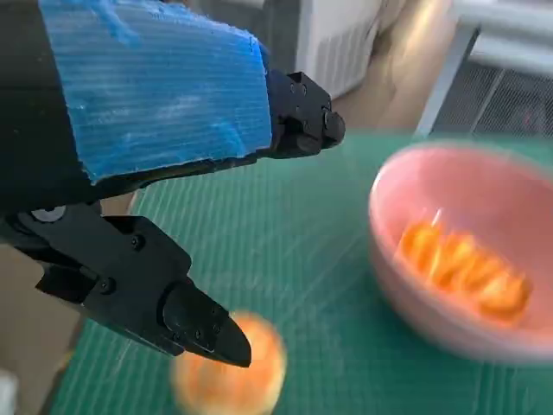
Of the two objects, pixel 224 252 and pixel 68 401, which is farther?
pixel 224 252

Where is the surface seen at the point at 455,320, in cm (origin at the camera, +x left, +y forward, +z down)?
(-11.0, 20.4, 6.7)

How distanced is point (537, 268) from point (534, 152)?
0.854ft

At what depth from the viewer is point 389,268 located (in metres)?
0.235

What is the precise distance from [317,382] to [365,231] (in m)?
0.163

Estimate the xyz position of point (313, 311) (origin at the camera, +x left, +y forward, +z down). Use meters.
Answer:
(-0.033, 0.294, 0.089)

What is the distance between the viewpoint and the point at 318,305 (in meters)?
0.299

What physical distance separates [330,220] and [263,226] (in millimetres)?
73

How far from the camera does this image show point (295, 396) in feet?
0.814

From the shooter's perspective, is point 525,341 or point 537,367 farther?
point 537,367

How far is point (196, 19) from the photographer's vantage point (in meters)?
0.063

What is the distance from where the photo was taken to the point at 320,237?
35.1 centimetres

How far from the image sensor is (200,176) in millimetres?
403

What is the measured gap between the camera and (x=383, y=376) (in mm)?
260

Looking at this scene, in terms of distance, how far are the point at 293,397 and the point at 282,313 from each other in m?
0.066

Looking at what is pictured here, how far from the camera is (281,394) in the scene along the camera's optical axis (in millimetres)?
249

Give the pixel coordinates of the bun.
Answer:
(229, 376)
